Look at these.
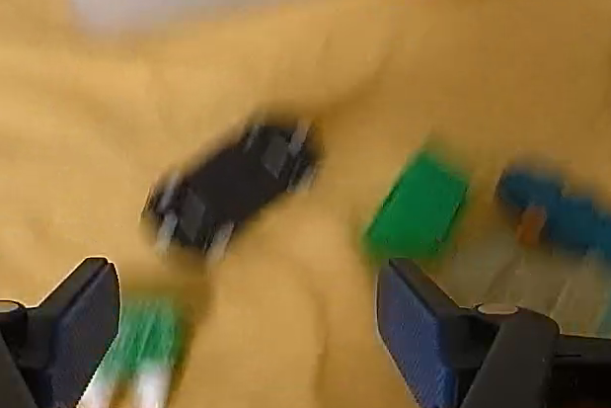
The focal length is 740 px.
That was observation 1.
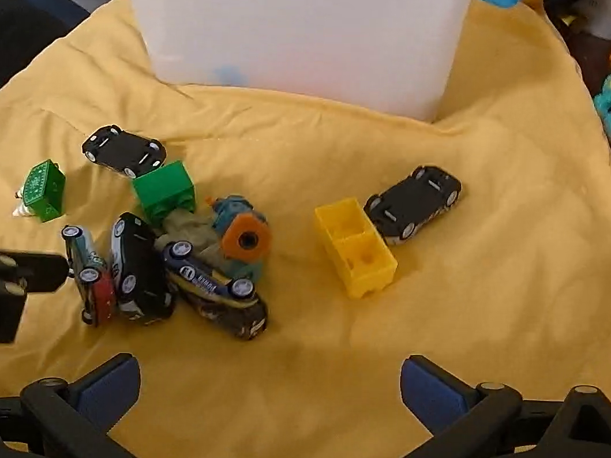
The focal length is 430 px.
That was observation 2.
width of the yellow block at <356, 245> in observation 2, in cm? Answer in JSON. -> {"value_cm": 3}
